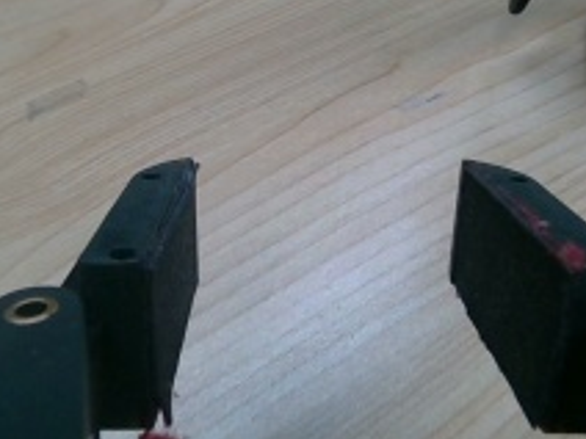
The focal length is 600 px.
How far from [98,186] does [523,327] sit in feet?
0.439

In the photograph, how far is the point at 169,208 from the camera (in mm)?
85

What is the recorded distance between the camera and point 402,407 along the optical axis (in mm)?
137

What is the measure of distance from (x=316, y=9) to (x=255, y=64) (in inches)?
1.72

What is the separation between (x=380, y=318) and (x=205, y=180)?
0.219 ft

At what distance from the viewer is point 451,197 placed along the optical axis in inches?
6.96

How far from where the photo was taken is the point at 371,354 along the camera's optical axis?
0.476 ft

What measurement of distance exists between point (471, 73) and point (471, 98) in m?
0.014

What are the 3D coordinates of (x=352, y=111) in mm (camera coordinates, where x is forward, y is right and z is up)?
(201, 20, 37)

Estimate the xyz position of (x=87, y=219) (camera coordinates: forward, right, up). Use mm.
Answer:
(170, -59, 0)

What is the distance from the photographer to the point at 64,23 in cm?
23.4

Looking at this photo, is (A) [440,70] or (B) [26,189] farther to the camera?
(A) [440,70]

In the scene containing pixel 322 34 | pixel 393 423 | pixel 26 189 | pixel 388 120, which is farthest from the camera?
pixel 322 34

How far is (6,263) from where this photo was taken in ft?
0.527

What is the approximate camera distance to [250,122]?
19.7cm

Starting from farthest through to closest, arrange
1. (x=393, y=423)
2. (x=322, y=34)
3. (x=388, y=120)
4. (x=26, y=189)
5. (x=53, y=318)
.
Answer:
1. (x=322, y=34)
2. (x=388, y=120)
3. (x=26, y=189)
4. (x=393, y=423)
5. (x=53, y=318)

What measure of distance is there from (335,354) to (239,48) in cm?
12.9

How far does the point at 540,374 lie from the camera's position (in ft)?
0.258

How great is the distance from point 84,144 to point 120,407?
13.1cm

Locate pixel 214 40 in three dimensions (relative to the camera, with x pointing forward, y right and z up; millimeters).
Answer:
(227, -31, 70)

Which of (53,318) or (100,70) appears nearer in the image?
(53,318)

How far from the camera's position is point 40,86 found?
0.208 metres

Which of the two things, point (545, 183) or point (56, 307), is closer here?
point (56, 307)
